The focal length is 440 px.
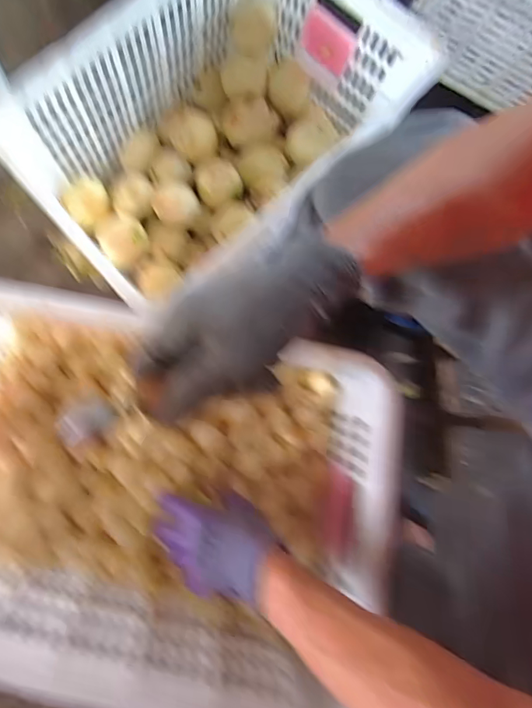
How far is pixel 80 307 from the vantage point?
45.8cm

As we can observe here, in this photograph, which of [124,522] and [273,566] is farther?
[124,522]

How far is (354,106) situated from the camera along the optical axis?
71.1cm

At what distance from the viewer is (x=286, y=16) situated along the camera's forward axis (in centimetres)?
64.6

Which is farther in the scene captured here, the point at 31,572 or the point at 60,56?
the point at 31,572

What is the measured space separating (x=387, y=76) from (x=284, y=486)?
59.9cm

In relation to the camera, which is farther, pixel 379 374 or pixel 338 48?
pixel 338 48

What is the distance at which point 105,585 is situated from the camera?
604mm

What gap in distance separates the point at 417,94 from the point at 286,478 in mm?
523

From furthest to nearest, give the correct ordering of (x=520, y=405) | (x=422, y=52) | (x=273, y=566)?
(x=422, y=52), (x=520, y=405), (x=273, y=566)

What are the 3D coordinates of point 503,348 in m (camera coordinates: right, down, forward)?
(0.215, -0.017, 0.471)

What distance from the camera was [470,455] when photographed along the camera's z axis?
2.675 feet

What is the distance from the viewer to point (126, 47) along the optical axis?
1.744ft

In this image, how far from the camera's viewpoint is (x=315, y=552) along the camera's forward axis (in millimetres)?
633

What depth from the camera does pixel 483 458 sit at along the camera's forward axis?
81.2cm

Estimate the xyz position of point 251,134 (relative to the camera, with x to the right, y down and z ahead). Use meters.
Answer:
(-0.027, -0.378, 0.691)

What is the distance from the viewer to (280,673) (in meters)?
0.562

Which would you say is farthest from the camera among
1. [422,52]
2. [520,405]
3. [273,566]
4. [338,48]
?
[338,48]

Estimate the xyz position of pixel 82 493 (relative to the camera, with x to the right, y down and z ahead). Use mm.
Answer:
(-251, 177, 599)

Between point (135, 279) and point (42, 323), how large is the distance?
0.185m

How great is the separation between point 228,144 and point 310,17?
22.8 centimetres

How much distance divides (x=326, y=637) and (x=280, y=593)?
1.95 inches

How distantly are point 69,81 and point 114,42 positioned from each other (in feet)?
0.284
